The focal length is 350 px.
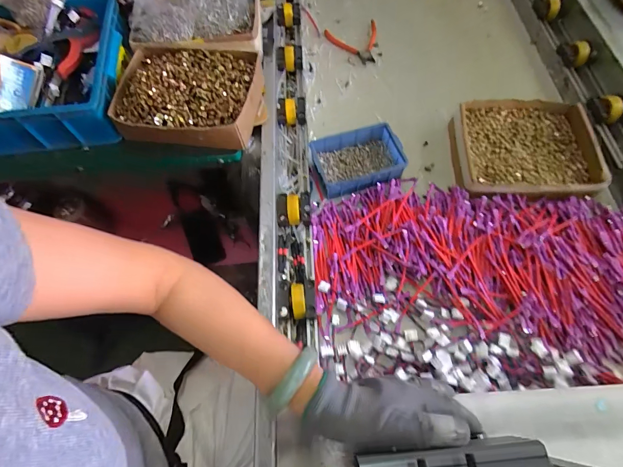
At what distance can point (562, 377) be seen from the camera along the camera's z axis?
1.466ft

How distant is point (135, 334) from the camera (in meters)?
0.793

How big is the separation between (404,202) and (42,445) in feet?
1.677

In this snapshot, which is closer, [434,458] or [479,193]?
[434,458]

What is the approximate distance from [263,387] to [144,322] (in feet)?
1.813

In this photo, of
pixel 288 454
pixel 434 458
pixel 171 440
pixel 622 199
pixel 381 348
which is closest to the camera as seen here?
pixel 434 458

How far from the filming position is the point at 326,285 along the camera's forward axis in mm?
509

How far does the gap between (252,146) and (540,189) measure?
45.9cm

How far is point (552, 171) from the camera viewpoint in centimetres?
57.6

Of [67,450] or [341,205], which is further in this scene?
[341,205]

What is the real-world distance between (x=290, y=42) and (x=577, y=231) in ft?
2.128

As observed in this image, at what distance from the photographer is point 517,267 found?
515 mm

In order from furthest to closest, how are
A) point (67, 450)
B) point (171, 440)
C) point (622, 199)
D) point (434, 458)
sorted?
point (622, 199) → point (171, 440) → point (434, 458) → point (67, 450)

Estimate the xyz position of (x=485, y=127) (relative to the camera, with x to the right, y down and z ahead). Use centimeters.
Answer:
(30.6, -18.6, 62.4)

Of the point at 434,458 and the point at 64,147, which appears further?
the point at 64,147

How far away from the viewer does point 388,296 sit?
1.677ft

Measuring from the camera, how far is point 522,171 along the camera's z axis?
574mm

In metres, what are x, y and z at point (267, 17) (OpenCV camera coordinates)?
(-0.091, -0.451, 0.740)

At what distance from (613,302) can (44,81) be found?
0.902 metres

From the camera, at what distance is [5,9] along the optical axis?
622 millimetres

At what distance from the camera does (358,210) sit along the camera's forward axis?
59.1 centimetres

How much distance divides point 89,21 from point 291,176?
470 mm

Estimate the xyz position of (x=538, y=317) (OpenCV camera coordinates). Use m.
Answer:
(0.307, 0.114, 0.479)
